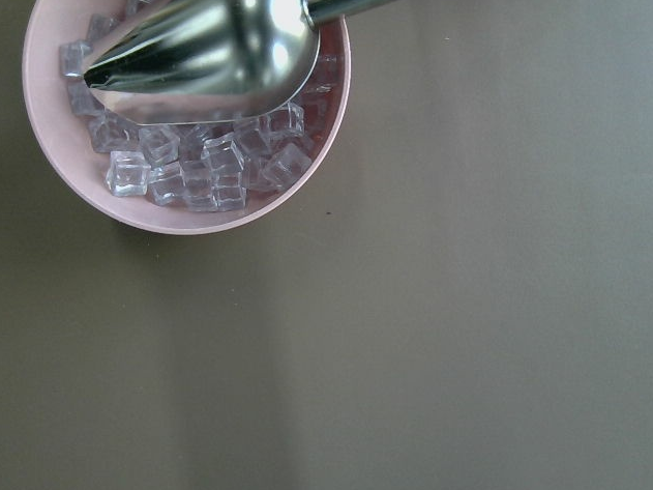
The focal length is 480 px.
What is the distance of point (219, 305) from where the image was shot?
387 mm

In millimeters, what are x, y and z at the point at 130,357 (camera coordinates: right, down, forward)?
(-160, 92, 391)

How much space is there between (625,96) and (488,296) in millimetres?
188

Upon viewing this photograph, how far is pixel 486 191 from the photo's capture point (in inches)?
14.85

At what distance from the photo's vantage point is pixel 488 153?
37.6 centimetres

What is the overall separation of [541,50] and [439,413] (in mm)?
298

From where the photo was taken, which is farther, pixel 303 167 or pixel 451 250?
pixel 451 250

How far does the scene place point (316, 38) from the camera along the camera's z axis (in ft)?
0.919

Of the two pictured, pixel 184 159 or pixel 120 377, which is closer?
pixel 184 159

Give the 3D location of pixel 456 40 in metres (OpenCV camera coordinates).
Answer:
(0.102, -0.160, 0.375)

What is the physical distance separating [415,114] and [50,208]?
0.305 m

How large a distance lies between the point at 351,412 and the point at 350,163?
200 millimetres

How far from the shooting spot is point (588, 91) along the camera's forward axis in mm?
372

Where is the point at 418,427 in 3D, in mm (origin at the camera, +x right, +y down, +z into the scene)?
(74, 146, 384)

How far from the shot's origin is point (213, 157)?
0.325 m

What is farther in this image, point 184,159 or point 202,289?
point 202,289

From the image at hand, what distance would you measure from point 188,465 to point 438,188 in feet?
0.992

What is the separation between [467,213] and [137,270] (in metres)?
0.269

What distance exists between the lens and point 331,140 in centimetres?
28.4

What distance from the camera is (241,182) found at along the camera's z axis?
0.330m

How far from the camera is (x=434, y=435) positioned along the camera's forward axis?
384 mm
